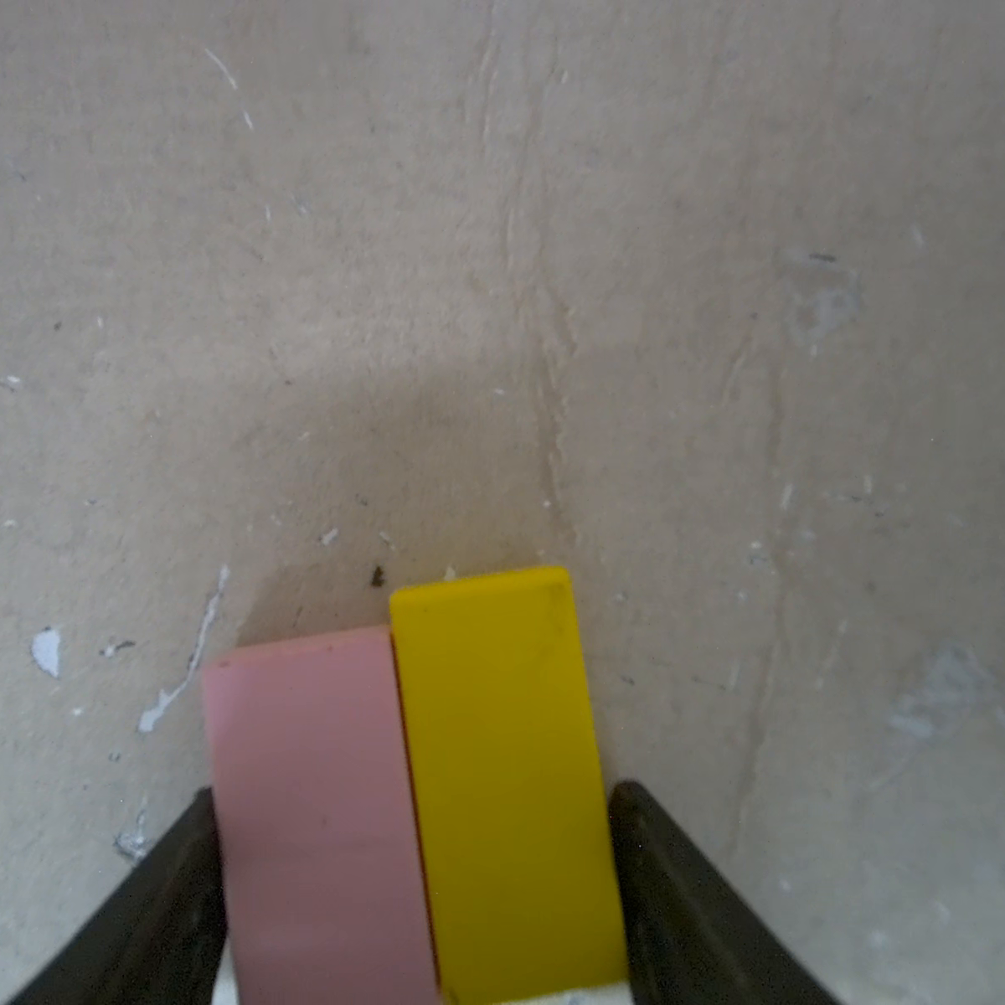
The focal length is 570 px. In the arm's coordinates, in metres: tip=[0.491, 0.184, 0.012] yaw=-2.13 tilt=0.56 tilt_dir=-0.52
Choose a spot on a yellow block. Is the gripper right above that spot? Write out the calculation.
Yellow block: at (517, 852)
Going straight down, the gripper lands at: (411, 823)
Offset right in the image ≈ 0.016 m
Offset up in the image ≈ 0.001 m
Image right, in the arm's axes = (cos(yaw), sin(yaw)) = (cos(-2.13), sin(-2.13)) = (-0.531, -0.848)
Image up, in the arm's axes = (-sin(yaw), cos(yaw)) = (0.848, -0.531)
Move = offset right × image right + offset up × image up = 0.016 × (-0.531, -0.848) + 0.001 × (0.848, -0.531) = (-0.008, -0.014) m
New position = tip + move = (0.491, 0.184) + (-0.008, -0.014) = (0.483, 0.170) m
Length of the move = √((-0.008)² + (-0.014)²) = 0.016 m
Lined up (within 0.02 m)? 0.016 < 0.02, so yes
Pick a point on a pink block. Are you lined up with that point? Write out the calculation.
Pink block: at (305, 713)
Going straight down, the gripper lands at: (411, 823)
Offset right in the image ≈ -0.016 m
Offset up in the image ≈ 0.020 m
Image right, in the arm's axes = (cos(yaw), sin(yaw)) = (cos(-2.13), sin(-2.13)) = (-0.531, -0.848)
Image up, in the arm's axes = (-sin(yaw), cos(yaw)) = (0.848, -0.531)
Move = offset right × image right + offset up × image up = -0.016 × (-0.531, -0.848) + 0.020 × (0.848, -0.531) = (0.025, 0.003) m
New position = tip + move = (0.491, 0.184) + (0.025, 0.003) = (0.516, 0.187) m
Length of the move = √(0.025² + 0.003²) = 0.025 m
Lined up (within 0.02 m)? 0.025 ≥ 0.02, so no
